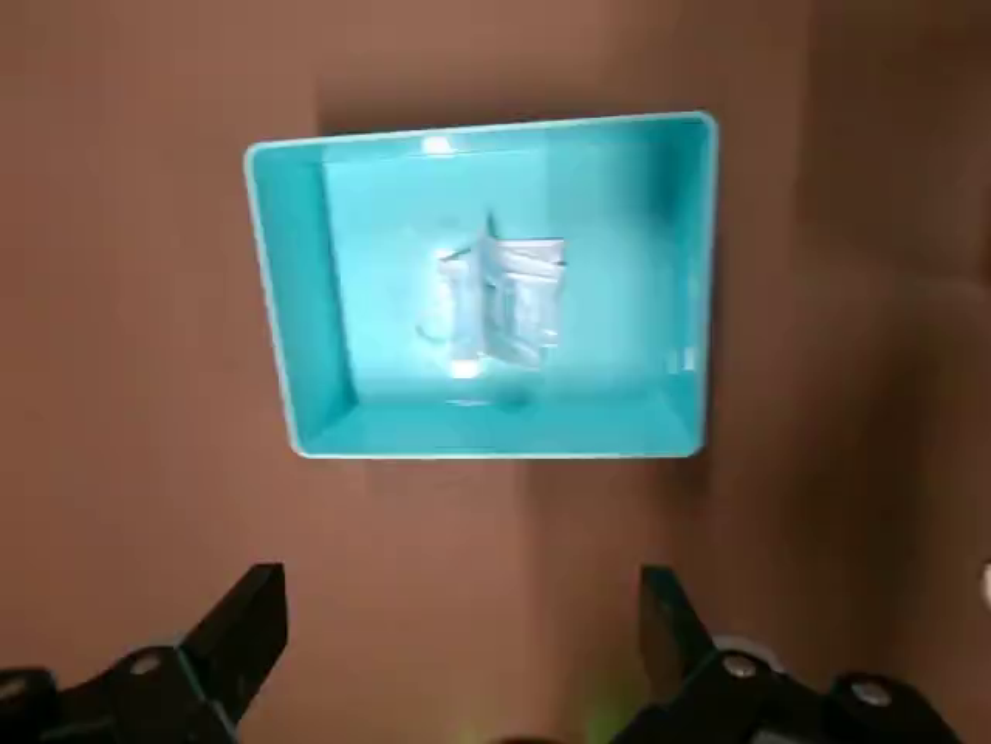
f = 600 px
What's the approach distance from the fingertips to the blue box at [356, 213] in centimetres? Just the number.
38.4
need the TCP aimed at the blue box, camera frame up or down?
up
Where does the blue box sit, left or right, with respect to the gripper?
left
